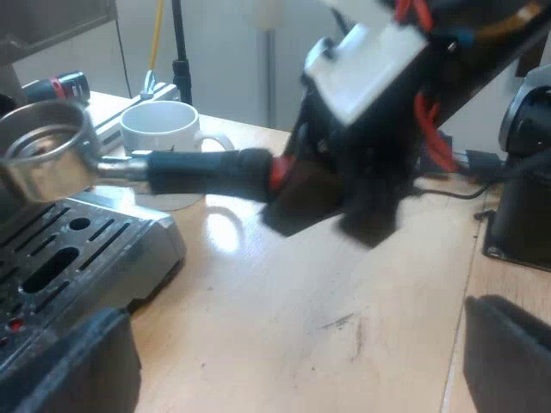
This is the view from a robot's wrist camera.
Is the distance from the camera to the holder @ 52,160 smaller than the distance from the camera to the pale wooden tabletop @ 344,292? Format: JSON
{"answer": true}
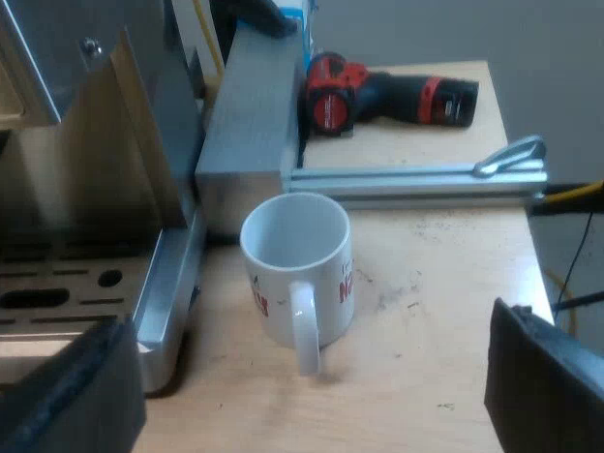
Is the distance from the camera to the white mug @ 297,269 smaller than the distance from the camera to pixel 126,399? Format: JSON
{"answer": false}
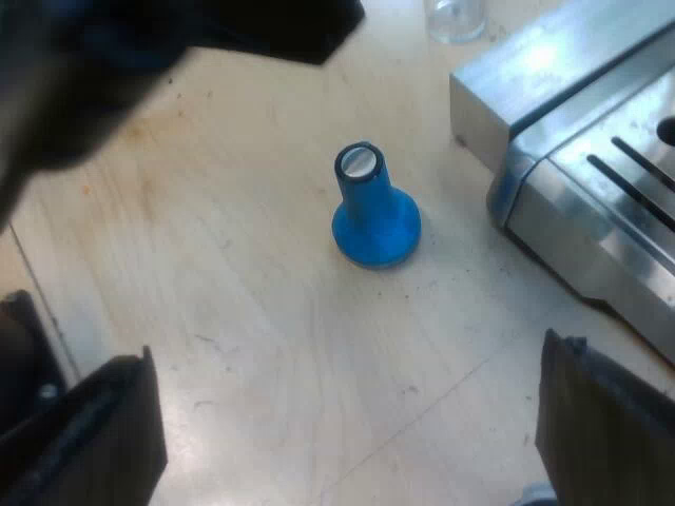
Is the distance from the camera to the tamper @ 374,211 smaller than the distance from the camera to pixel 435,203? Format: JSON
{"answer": true}
